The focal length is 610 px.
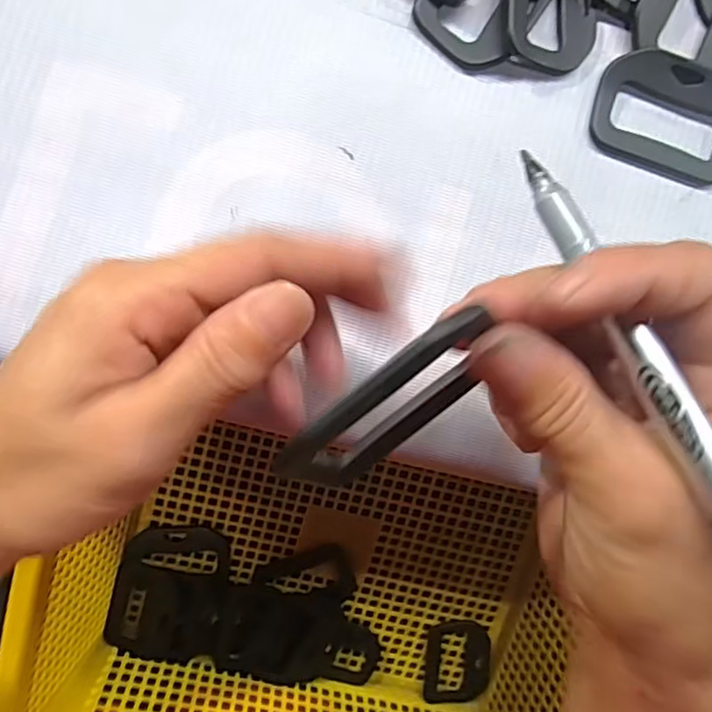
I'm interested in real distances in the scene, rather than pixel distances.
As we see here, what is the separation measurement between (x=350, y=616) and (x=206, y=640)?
0.09m

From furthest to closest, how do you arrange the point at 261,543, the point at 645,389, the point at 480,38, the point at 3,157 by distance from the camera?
the point at 261,543
the point at 480,38
the point at 3,157
the point at 645,389

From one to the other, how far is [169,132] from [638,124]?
0.18 metres

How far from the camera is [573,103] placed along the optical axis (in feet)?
0.79

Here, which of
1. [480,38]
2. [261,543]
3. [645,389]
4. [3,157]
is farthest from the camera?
[261,543]

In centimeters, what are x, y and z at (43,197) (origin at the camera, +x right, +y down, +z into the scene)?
(-11.0, -5.6, 21.0)

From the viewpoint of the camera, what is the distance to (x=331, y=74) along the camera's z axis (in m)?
0.23

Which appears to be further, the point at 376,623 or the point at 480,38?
the point at 376,623

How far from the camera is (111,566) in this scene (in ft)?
1.20

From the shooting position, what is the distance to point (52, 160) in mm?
210

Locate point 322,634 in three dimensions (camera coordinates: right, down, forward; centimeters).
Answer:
(-2.2, 17.6, 39.6)

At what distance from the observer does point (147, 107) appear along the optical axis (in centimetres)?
21.3

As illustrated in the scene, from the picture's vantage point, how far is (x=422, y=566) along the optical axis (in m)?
0.40

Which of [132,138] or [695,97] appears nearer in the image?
[132,138]

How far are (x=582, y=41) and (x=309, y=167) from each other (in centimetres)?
11.9

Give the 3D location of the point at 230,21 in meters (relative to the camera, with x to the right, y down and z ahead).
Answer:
(-0.047, -0.124, 0.218)

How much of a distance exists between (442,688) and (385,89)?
0.38 metres

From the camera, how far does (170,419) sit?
0.14 m

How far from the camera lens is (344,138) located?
0.741 feet

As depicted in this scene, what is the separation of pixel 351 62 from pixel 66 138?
0.352 ft

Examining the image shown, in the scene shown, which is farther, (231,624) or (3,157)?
(231,624)

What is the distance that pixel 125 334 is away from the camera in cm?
14.4

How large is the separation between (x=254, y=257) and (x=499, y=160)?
4.97 inches
